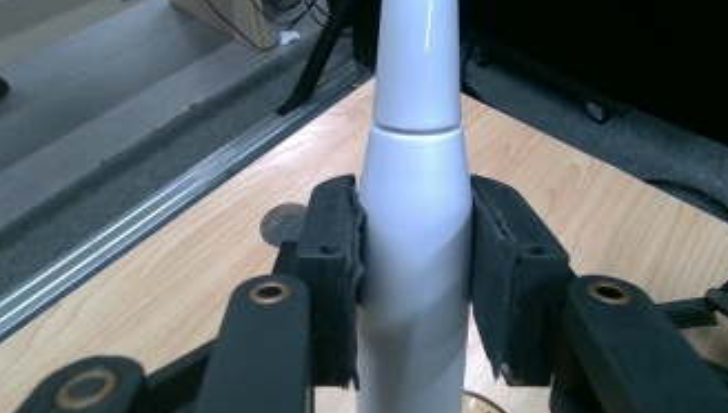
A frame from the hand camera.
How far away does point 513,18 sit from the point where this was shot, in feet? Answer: Depth: 4.3 ft.
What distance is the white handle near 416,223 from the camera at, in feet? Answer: About 0.3 ft from the camera.
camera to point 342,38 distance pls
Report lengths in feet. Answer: Around 5.5 ft.
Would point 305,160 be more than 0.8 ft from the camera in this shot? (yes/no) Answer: Yes.
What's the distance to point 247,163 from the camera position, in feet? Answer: About 4.2 ft from the camera.
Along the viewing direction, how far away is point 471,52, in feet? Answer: It's roughly 5.4 ft from the lens.
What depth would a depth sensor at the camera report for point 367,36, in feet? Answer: Its depth is about 4.7 ft.
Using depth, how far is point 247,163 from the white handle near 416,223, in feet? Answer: Just about 4.1 ft.
